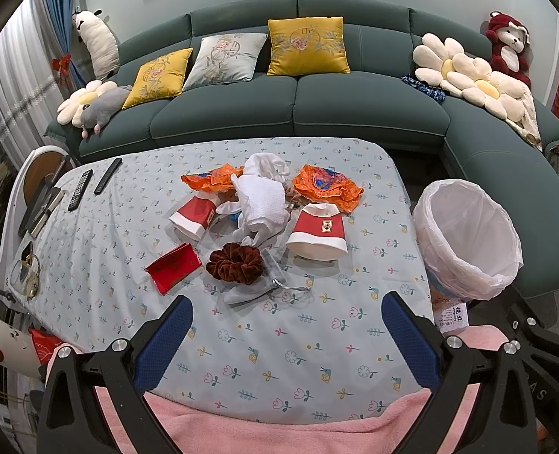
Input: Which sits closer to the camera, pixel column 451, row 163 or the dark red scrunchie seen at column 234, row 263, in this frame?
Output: dark red scrunchie seen at column 234, row 263
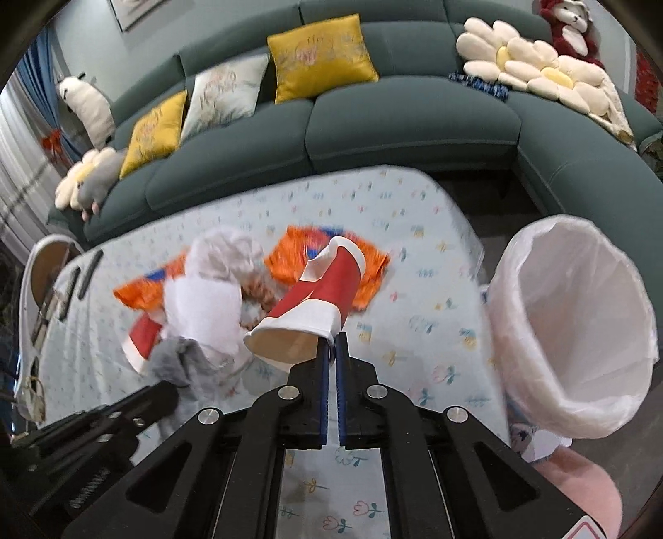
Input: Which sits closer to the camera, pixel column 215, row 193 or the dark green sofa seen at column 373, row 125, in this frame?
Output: dark green sofa seen at column 373, row 125
